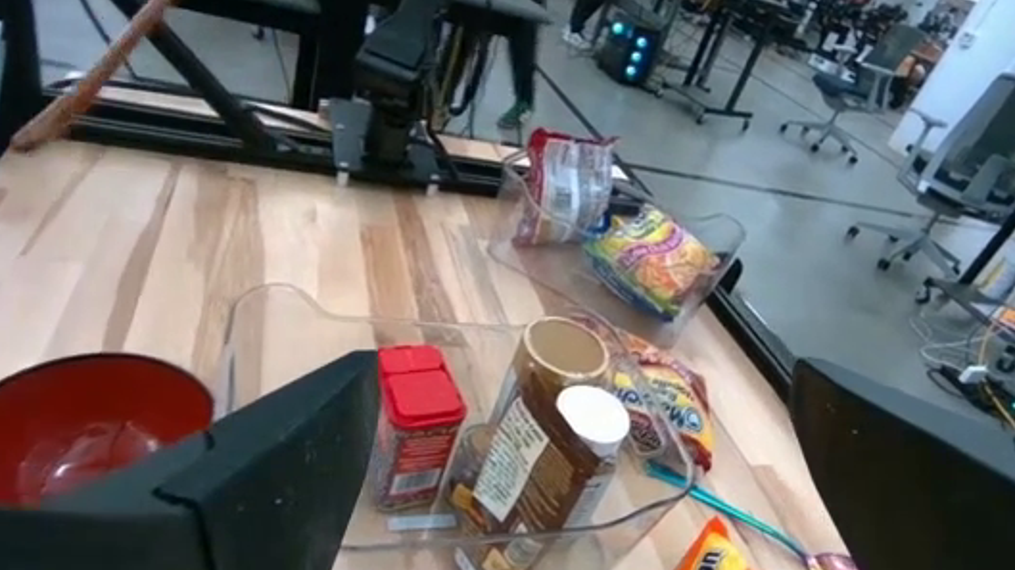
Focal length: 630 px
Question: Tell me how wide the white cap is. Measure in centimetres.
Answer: 4.4

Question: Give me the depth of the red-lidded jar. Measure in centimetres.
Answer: 36.9

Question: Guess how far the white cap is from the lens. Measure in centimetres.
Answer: 37.1

